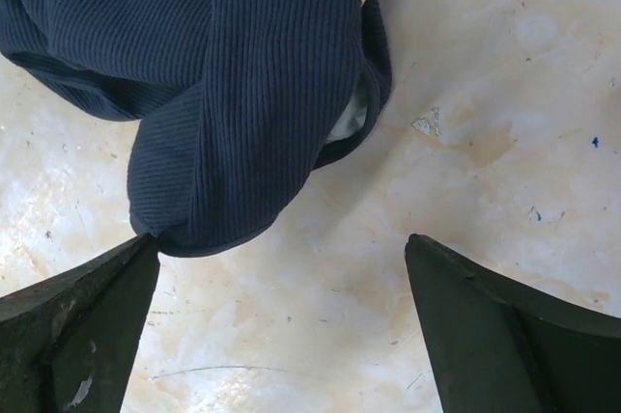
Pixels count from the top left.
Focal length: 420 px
Left or right: which way must the jaws travel to line up with the navy garment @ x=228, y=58? Answer in a sentence.
=> Aligning the TCP with the navy garment requires a shift to the left.
How far does the hand have to reach forward to get level with the navy garment? A rough figure will do. Answer in a sentence.
=> The approach depth from the fingertips to the navy garment is about 3 cm.
